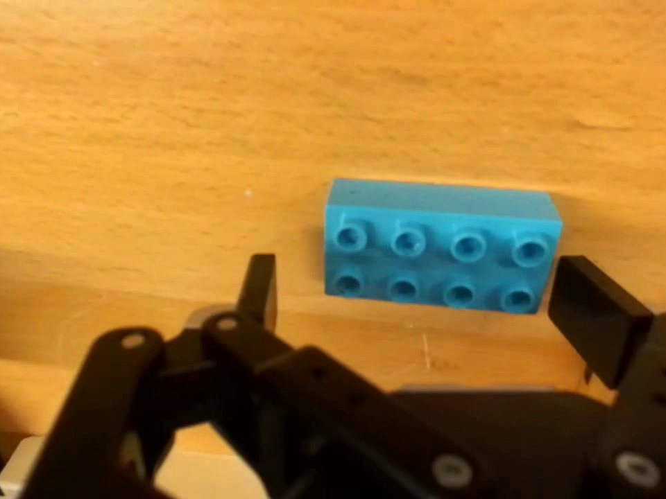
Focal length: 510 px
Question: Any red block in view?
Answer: No.

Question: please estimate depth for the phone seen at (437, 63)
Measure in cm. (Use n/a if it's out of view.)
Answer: n/a

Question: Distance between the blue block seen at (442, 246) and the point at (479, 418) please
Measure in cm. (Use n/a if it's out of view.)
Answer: The straight-line distance between the blue block seen at (442, 246) and the point at (479, 418) is 7.4 cm.

